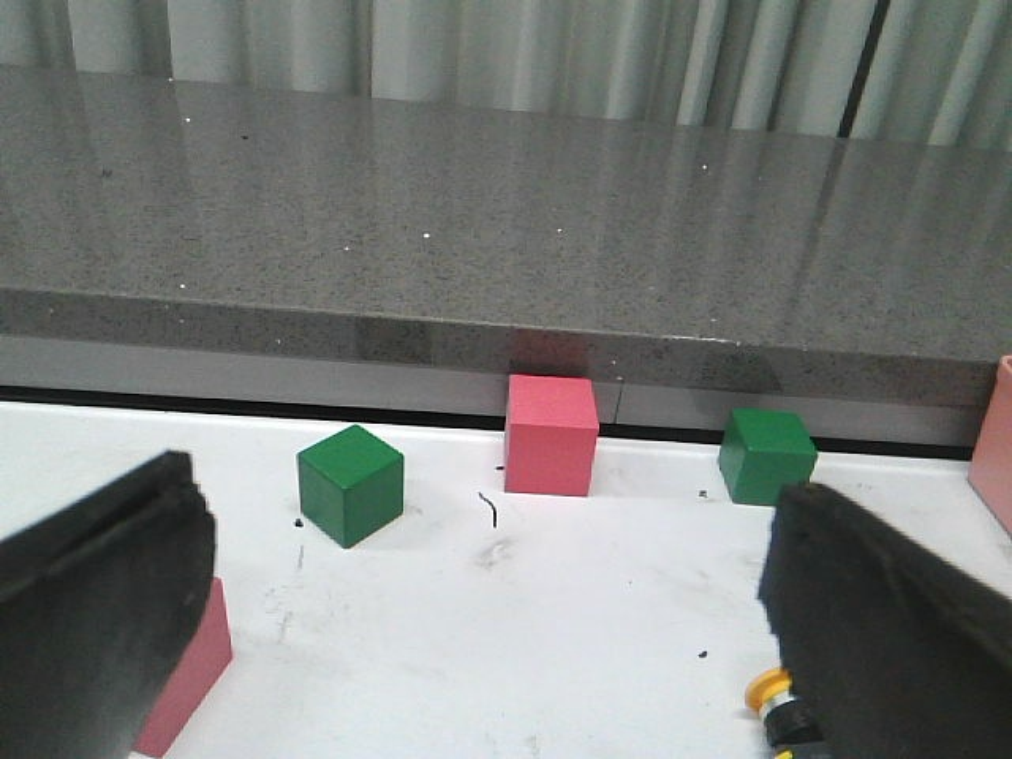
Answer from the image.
Across, is the pink cube located at <554, 410> bigger than 1.4 in?
Options: No | Yes

Yes

Ignore everything else; how wide is the green cube located at <350, 473>?
Options: 5.3 in | 2.8 in

2.8 in

Work out which of the green cube located at <350, 473> and the pink bin located at <989, 473> is closer to the camera.
Options: the pink bin | the green cube

the green cube

Give the depth of the pink cube located at <554, 410> relative to the camera.
Options: 10.3 in | 20.5 in

20.5 in

